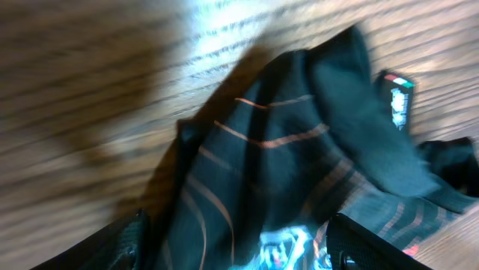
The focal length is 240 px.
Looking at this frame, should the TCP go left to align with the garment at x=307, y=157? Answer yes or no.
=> No
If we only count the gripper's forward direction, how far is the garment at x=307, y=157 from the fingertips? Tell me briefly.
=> Close to 2 cm.
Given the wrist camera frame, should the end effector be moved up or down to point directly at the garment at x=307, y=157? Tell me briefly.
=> In the picture, up.
